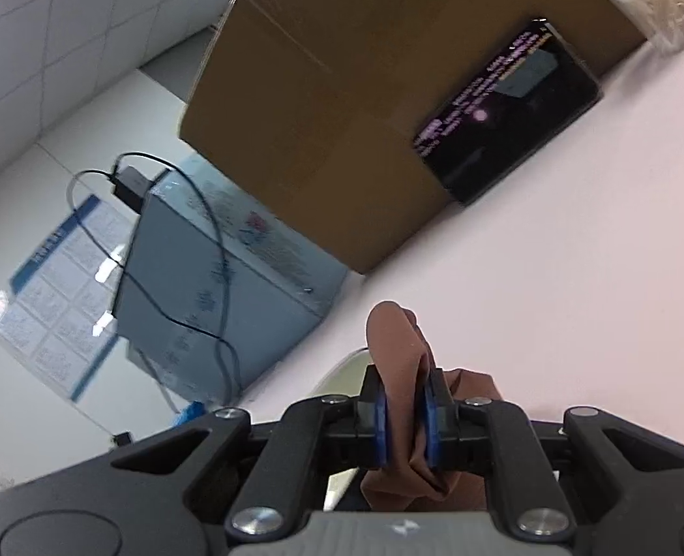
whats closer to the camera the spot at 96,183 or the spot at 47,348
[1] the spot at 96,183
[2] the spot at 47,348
[2] the spot at 47,348
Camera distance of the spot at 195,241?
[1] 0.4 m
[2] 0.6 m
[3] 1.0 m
[2] 0.6 m
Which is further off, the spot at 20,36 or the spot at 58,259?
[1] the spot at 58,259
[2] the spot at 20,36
[1] the spot at 58,259
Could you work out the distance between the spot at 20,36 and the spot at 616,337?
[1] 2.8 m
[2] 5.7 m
[1] 2.8 m
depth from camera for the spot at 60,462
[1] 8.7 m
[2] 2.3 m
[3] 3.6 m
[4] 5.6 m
[2] 2.3 m
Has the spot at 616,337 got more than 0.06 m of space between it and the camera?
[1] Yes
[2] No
[1] Yes
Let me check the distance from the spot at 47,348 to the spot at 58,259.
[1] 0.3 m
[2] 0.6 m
[2] 0.6 m
